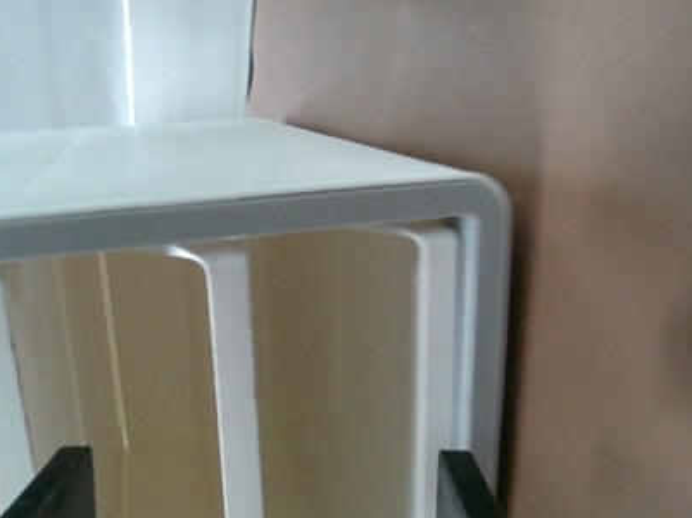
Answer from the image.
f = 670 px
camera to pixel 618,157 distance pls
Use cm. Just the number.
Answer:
17
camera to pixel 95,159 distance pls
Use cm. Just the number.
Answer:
28
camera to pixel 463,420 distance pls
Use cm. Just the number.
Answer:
23
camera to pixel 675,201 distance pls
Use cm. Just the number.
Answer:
16
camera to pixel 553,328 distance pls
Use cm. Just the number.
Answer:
21
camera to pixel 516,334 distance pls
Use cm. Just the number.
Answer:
22
